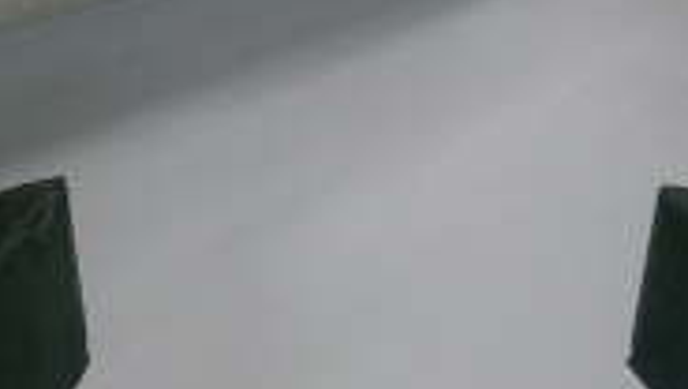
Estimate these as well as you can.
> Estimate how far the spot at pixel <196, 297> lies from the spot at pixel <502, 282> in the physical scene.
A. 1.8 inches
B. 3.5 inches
B.
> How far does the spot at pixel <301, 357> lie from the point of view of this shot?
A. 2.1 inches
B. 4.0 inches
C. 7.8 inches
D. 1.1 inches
C.
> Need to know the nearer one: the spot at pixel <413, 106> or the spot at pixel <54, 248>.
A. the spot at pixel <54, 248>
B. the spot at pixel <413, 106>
A.
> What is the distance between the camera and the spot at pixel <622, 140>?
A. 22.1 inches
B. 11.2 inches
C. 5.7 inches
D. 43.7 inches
B.
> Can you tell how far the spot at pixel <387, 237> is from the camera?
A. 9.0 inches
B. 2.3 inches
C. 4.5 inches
A.
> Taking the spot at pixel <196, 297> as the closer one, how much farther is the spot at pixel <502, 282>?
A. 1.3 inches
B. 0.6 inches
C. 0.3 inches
A.
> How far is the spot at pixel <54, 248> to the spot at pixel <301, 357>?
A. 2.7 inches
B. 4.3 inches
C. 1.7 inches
B.
